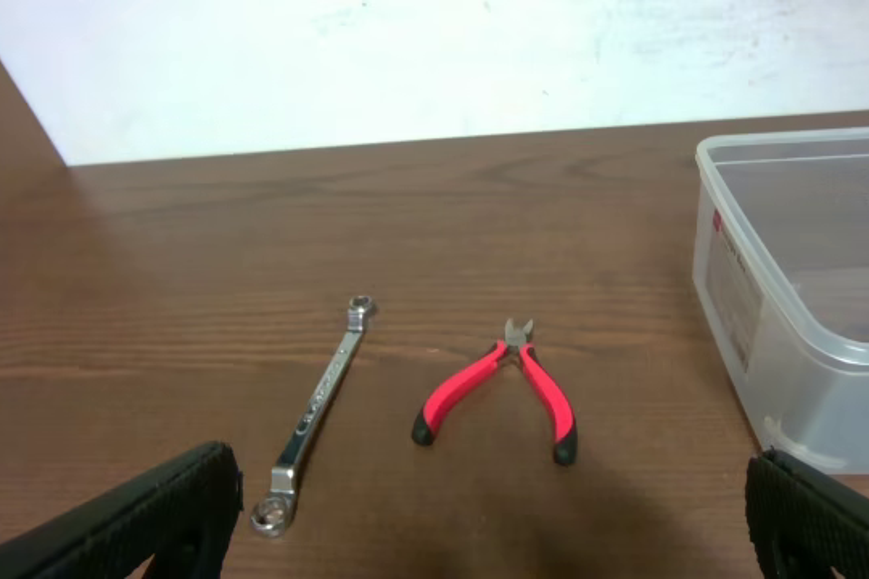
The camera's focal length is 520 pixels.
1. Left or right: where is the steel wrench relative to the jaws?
Left.
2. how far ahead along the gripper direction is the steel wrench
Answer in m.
Around 0.164 m.
